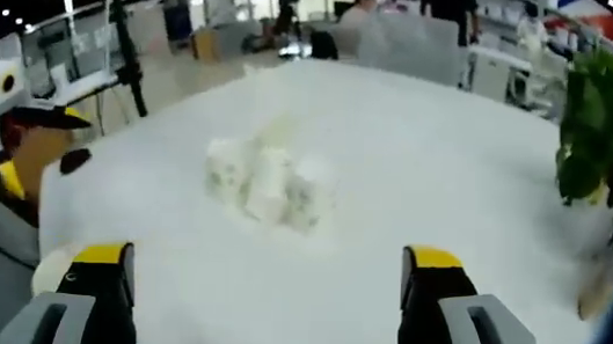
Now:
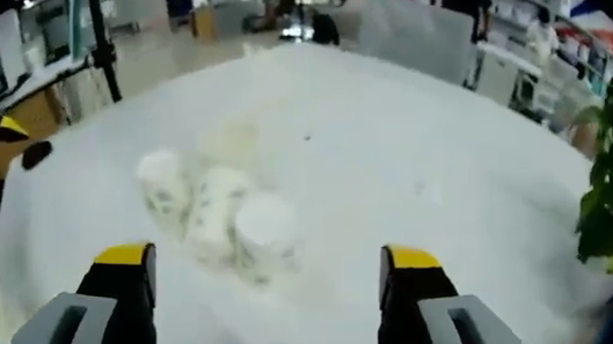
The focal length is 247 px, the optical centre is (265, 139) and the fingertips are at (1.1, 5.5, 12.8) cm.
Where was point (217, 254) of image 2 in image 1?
[274, 211]
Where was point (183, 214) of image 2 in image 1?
[243, 186]
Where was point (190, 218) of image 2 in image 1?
[251, 186]
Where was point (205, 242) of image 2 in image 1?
[267, 201]
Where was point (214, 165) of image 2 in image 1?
[265, 146]
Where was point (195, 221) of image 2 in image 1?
[257, 187]
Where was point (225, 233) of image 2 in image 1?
[283, 193]
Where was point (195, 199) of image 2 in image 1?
[254, 171]
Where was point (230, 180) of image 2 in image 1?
[279, 155]
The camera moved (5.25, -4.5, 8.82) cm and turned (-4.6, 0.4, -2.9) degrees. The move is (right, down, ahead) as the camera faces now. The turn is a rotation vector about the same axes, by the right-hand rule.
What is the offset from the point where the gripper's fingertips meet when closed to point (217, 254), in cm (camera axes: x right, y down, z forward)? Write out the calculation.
Same point in image 1: (274, 211)
Lens distortion: too large to triangulate
Depth ≈ 21.6 cm
Right of the camera ≈ -4.6 cm
Down from the camera ≈ 11.0 cm
Offset = (right, down, depth) - fingertips = (-4.6, 11.0, 21.6) - (1.1, 5.5, 12.8) = (-5.7, 5.5, 8.8) cm
Would the fingertips close on that exact spot? no
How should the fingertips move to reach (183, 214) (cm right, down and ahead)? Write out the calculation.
Same point in image 1: (243, 186)
Lens distortion: too large to triangulate
Depth ≈ 24.9 cm
Right of the camera ≈ -8.9 cm
Down from the camera ≈ 8.2 cm
Offset = (right, down, depth) - fingertips = (-8.9, 8.2, 24.9) - (1.1, 5.5, 12.8) = (-10.0, 2.7, 12.1) cm
Would the fingertips close on that exact spot? no
